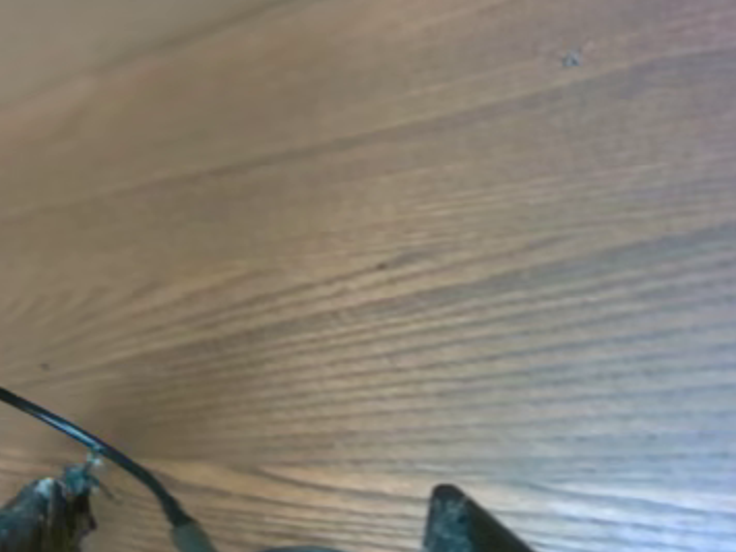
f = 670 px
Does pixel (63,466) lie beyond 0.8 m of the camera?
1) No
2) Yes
1
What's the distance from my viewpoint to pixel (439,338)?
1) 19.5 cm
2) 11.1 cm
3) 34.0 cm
3
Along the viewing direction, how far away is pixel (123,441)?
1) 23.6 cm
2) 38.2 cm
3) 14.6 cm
2
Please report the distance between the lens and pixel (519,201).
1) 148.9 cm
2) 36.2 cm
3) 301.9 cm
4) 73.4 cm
2
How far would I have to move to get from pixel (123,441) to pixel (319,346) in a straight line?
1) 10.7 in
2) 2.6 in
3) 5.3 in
3
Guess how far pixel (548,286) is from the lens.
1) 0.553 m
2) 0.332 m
2
